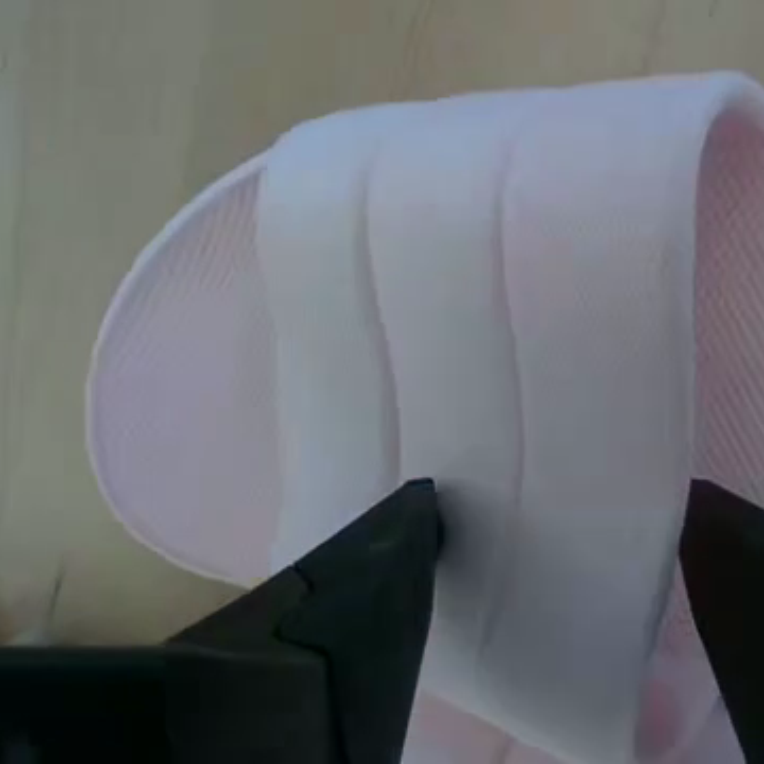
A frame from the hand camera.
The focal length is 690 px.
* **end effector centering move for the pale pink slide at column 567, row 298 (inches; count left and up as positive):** -0.1, 1.3
